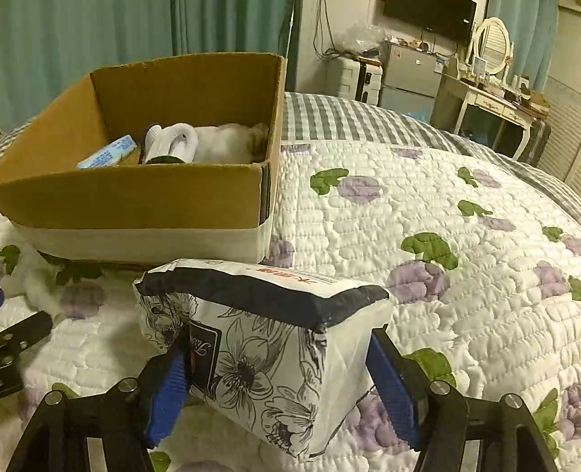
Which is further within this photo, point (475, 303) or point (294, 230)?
point (294, 230)

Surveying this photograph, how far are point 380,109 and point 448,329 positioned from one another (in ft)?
1.24

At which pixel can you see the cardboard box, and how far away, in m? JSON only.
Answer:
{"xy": [127, 198], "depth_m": 0.126}

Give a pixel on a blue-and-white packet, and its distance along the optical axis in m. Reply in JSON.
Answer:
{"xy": [107, 158], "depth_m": 0.211}

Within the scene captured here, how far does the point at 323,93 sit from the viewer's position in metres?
1.85

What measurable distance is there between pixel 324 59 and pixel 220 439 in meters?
2.13

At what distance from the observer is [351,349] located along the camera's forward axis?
0.286 ft

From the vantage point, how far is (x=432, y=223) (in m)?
0.22

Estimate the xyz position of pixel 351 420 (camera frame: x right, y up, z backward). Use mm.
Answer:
(34, -97, -122)

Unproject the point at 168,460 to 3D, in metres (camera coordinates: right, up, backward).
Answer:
(-0.064, -0.117, -0.099)

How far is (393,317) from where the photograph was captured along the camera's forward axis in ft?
0.57

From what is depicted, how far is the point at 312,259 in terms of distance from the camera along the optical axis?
0.21 meters

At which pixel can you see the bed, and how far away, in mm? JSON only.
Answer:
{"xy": [488, 270], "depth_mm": 167}

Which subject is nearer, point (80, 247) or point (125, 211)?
point (125, 211)

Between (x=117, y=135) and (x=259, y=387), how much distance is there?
13.02 inches

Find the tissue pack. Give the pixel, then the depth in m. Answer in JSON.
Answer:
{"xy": [267, 351], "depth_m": 0.082}

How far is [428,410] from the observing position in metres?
0.06

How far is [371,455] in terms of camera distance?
0.11 metres

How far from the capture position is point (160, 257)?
0.556 ft

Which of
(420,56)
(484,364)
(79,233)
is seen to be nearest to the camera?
(484,364)

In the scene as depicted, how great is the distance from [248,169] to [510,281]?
189 mm
